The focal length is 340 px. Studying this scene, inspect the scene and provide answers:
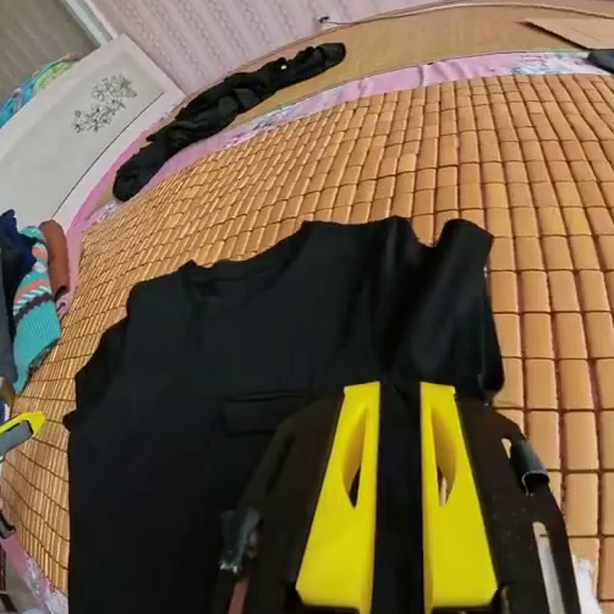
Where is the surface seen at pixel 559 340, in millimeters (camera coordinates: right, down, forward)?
(173, 17, 194)

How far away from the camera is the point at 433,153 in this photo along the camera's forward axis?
1.238 feet

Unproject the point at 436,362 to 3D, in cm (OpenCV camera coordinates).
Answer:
(8.9, 3.7, 22.3)

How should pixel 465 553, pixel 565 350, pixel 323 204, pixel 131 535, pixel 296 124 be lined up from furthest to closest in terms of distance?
pixel 296 124, pixel 323 204, pixel 131 535, pixel 565 350, pixel 465 553

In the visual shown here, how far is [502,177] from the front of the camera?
30.7 cm

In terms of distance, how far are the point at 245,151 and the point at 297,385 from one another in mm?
550

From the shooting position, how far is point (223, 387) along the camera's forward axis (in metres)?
0.319

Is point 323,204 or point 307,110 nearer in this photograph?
point 323,204

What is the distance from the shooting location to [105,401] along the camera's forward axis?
16.36 inches

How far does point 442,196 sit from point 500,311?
15.2 centimetres

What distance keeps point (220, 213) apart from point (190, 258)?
8.6 cm

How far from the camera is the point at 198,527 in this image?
0.815 feet

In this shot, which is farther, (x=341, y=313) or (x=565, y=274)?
(x=341, y=313)

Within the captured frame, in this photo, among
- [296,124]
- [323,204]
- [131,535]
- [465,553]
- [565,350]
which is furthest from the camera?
[296,124]

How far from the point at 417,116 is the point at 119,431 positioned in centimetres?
56.5

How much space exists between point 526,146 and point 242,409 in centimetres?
40.5

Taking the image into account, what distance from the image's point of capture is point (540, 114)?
35.0 centimetres

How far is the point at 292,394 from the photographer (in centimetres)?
27.4

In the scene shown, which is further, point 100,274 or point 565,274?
point 100,274

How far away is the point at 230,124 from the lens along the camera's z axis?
852mm

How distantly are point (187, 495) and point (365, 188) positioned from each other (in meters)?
0.367

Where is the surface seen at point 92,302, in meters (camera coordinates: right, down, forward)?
(-0.439, -0.028, 0.653)

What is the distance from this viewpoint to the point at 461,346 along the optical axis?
8.73 inches
